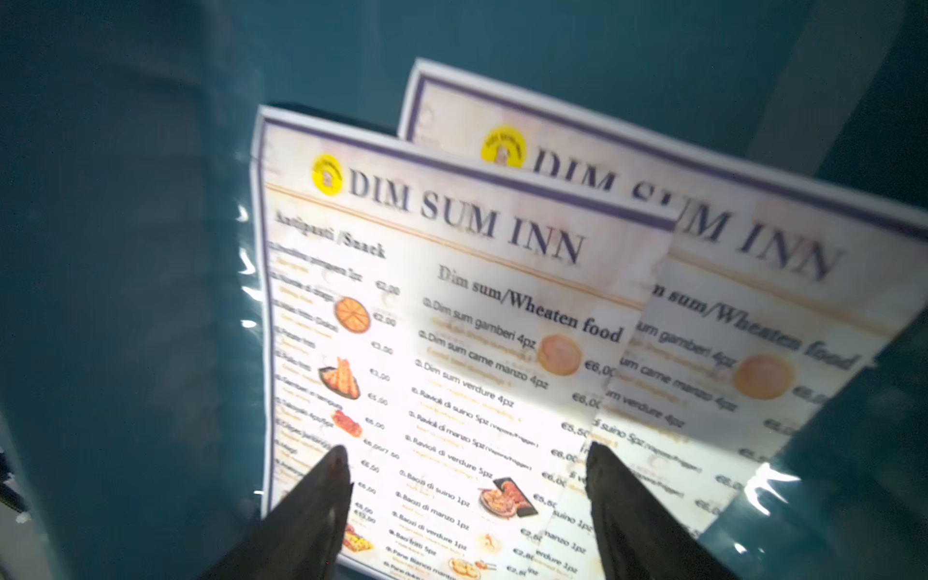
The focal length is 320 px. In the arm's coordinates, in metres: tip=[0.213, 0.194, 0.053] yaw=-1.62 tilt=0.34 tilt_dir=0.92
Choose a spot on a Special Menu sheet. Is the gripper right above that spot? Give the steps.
Special Menu sheet: at (459, 281)
Where the gripper would land: (490, 405)
Error right in the picture ≈ -0.010 m
Error up in the picture ≈ 0.046 m
Picture right, in the arm's axes = (cos(yaw), sin(yaw)) = (cos(-1.62), sin(-1.62)) = (-0.049, -0.999)
Picture up, in the arm's axes = (-sin(yaw), cos(yaw)) = (0.999, -0.049)
Move = error right × picture right + error up × picture up = -0.010 × (-0.049, -0.999) + 0.046 × (0.999, -0.049) = (0.046, 0.008) m
Target = tip + move = (0.213, 0.194) + (0.046, 0.008) = (0.259, 0.202) m
Length of the move = √(0.046² + 0.008²) = 0.047 m
Lined up (within 0.02 m)? 0.047 ≥ 0.02, so no
